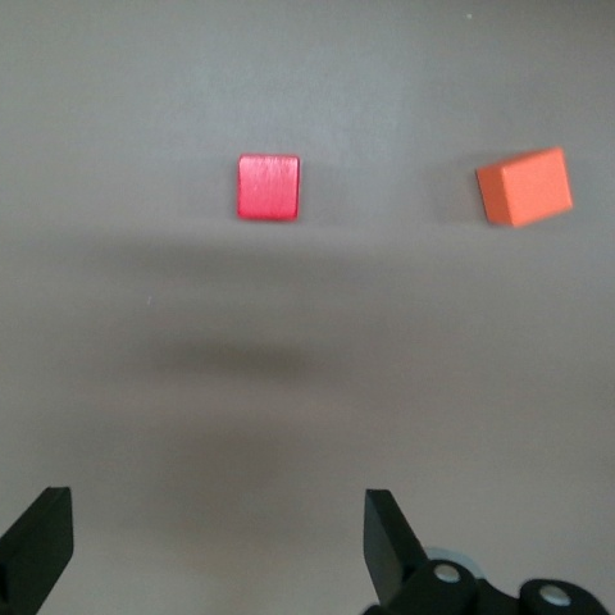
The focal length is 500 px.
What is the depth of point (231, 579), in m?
0.55
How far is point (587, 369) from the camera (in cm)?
48.3
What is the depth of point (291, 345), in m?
0.48
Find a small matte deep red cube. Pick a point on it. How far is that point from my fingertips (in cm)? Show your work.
Where the fingertips would meet: at (220, 500), depth: about 16.4 cm
Small matte deep red cube: at (268, 176), depth: about 40.2 cm
Ahead = object depth - fingertip depth = 40.2 - 16.4 = 23.8 cm
Right of the fingertips: about 2.4 cm
Down from the fingertips: about -17.3 cm
Straight-line distance = sqrt(ahead^2 + right^2 + down^2) = sqrt(23.8^2 + 2.4^2 + (-17.3)^2) = 29.5 cm
